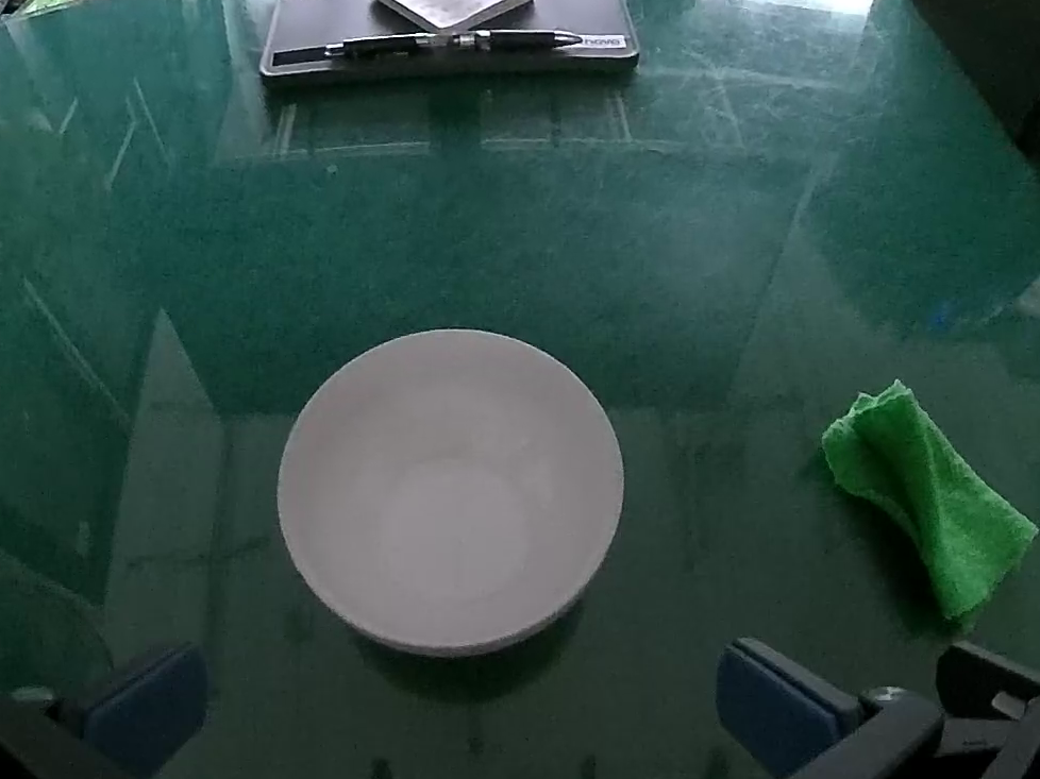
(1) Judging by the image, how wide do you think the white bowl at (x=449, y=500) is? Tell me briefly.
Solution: Somewhere near 107 mm.
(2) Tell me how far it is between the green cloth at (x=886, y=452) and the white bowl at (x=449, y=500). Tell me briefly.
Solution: 174 mm or so.
